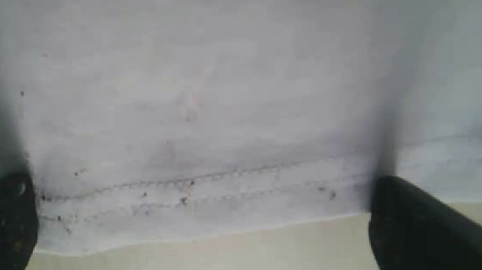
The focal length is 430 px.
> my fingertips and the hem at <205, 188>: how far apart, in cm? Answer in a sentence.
Right now, the hem at <205, 188> is 0.4 cm from the gripper tips.
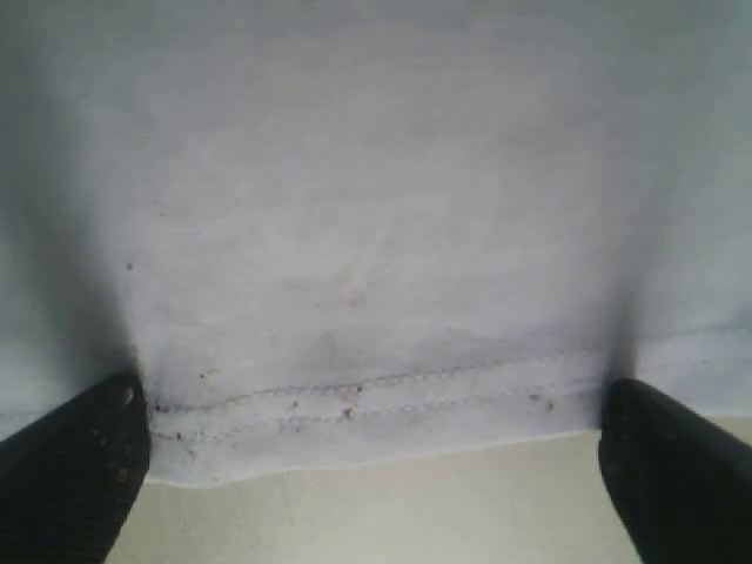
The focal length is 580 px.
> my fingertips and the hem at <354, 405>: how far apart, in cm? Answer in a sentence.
Right now, the hem at <354, 405> is 0.4 cm from the gripper tips.
